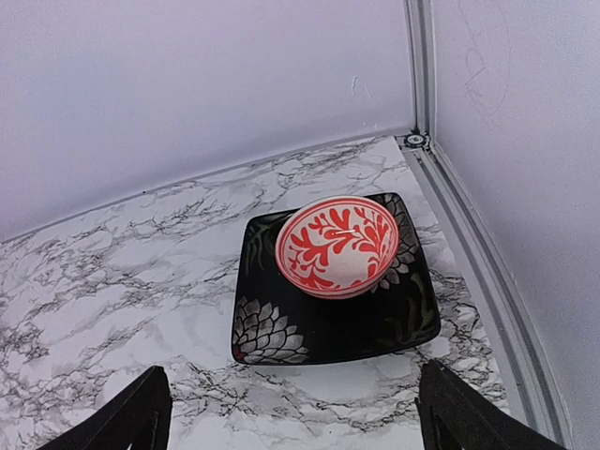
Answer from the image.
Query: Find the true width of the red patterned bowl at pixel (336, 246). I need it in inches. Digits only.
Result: 4.4
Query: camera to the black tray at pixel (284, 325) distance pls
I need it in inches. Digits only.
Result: 12.0
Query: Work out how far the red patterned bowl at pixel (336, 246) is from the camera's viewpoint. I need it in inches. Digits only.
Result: 13.3
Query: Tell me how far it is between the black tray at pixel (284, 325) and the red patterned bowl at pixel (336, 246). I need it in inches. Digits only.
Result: 3.9
